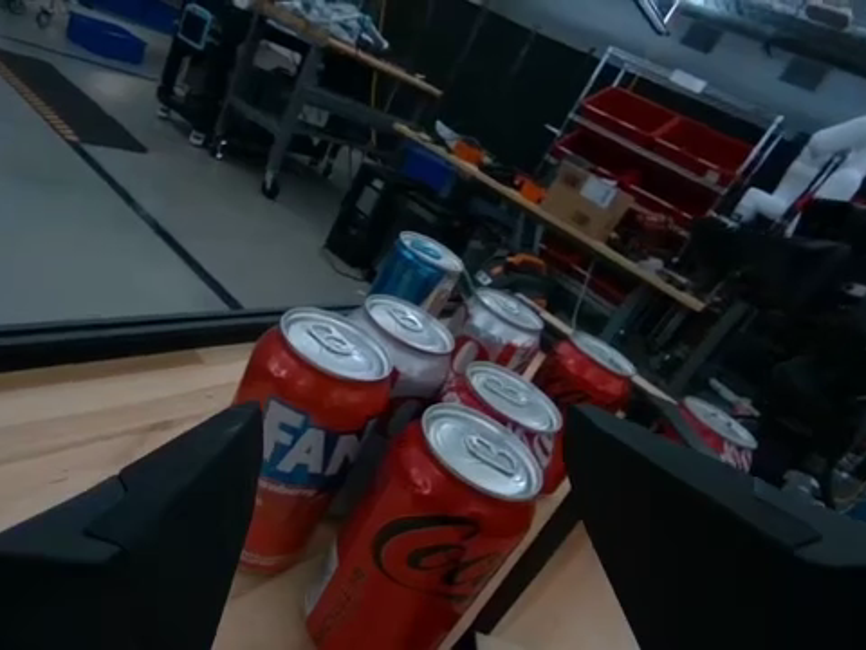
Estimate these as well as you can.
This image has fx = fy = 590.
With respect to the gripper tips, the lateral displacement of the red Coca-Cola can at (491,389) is 5 centimetres right.
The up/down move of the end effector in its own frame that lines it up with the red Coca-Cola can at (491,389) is 7 centimetres down.
